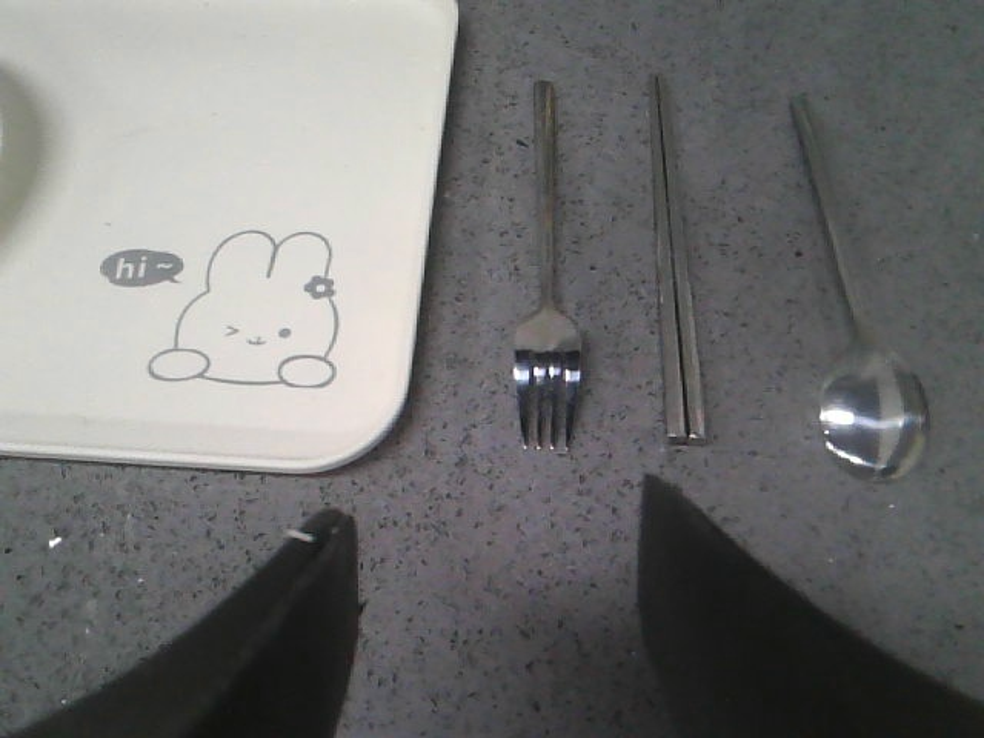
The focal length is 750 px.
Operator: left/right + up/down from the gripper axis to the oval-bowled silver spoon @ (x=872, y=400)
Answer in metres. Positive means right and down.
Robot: 0.132, 0.040
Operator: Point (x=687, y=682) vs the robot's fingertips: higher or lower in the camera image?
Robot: Lower.
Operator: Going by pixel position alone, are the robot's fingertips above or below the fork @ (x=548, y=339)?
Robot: Below.
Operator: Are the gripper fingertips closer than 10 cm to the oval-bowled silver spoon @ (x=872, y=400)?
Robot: Nope.
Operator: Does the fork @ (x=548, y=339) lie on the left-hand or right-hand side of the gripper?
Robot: right
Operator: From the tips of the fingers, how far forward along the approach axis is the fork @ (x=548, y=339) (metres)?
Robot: 0.160
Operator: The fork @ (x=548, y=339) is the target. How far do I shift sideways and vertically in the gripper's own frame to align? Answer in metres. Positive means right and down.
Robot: 0.018, 0.021
